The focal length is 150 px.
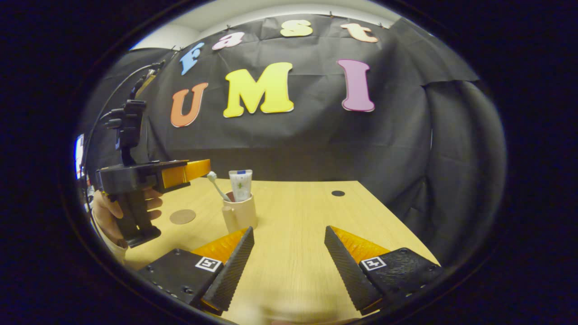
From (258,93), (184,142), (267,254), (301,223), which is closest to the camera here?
(267,254)

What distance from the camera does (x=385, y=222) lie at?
1.037 ft

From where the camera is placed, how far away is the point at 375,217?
348 millimetres

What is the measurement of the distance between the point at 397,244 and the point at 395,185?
0.468m

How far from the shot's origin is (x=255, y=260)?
224 mm

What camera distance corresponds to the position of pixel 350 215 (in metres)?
0.375

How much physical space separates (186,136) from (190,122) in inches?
3.91

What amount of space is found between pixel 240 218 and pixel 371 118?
65.4 cm

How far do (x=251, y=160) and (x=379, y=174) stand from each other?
621 millimetres

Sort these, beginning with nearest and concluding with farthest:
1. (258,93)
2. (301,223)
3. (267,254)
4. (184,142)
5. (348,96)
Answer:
(267,254) < (301,223) < (348,96) < (258,93) < (184,142)

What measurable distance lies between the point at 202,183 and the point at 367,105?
90.8cm

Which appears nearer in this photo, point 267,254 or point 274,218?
point 267,254

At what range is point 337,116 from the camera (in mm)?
567

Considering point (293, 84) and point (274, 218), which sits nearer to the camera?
point (274, 218)

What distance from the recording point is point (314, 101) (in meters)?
0.571

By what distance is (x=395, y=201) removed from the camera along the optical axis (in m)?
0.597

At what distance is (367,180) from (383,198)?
14.8cm

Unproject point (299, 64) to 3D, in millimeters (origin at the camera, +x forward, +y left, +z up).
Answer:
(546, -43, 572)

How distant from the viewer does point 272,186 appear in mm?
635

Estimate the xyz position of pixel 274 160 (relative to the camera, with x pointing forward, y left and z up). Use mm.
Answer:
(666, 74, 34)

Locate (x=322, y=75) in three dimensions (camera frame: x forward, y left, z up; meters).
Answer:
(0.537, -0.149, 0.481)

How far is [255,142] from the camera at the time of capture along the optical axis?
65.1 centimetres

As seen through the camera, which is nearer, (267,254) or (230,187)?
(267,254)
